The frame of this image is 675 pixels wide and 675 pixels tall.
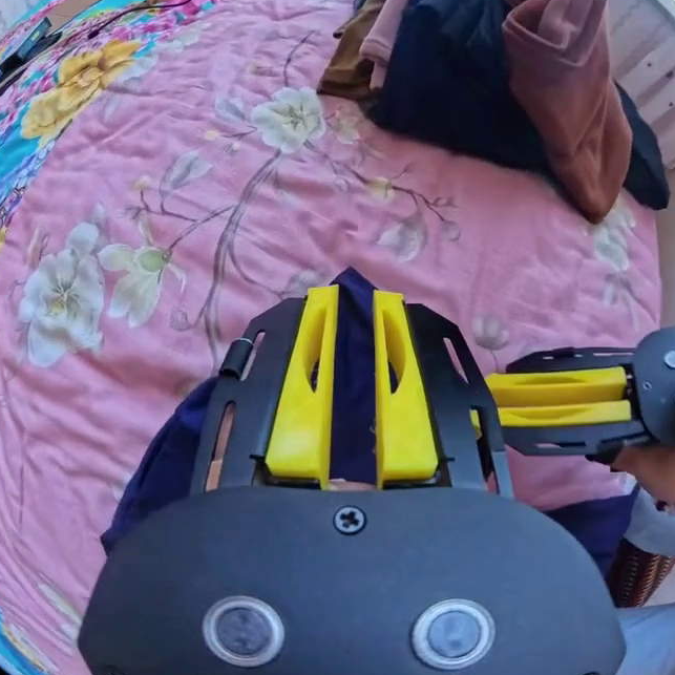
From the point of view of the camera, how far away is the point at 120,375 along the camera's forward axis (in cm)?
21.0

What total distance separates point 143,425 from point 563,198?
0.52 m

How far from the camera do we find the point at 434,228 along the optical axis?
10.09 inches

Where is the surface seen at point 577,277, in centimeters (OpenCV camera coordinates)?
(27.7, -5.9, 26.5)

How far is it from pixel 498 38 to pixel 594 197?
23.8 centimetres

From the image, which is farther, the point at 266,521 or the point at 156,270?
the point at 156,270

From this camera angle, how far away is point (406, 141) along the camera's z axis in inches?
10.46

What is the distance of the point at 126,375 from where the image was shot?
211 millimetres

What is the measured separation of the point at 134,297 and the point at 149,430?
109mm

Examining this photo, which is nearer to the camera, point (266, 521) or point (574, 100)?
point (266, 521)

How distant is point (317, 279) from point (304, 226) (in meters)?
0.05

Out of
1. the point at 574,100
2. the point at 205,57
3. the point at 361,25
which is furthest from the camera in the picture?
the point at 205,57

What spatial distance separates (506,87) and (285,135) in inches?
9.33

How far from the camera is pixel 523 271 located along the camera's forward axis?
257 mm

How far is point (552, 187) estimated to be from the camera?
0.918ft

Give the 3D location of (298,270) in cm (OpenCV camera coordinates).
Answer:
(-3.2, -5.4, 23.7)

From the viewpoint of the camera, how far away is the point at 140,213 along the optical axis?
220mm

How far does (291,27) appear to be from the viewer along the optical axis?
0.27 meters

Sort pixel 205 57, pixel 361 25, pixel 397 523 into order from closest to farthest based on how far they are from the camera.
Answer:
pixel 397 523
pixel 361 25
pixel 205 57

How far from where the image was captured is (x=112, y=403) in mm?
208

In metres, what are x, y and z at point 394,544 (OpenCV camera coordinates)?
(0.010, 0.040, 0.048)

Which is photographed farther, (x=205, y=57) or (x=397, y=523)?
(x=205, y=57)

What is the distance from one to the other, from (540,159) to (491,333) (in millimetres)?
226
